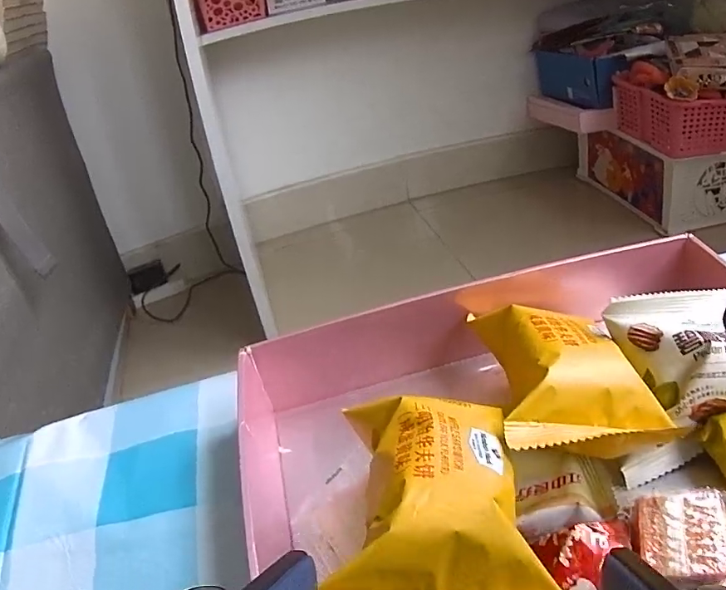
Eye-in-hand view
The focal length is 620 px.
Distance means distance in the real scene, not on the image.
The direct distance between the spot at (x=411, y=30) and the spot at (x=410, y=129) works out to 0.208 metres.
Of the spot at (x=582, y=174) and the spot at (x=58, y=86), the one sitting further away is the spot at (x=582, y=174).
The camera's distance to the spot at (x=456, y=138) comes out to 1.272 metres.
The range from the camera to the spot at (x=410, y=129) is 1.237 metres.
